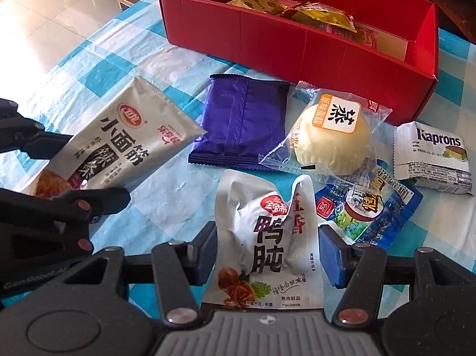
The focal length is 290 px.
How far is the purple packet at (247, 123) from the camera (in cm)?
25.2
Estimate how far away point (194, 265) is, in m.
0.093
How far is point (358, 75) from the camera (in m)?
0.236
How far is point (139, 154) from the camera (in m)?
0.171
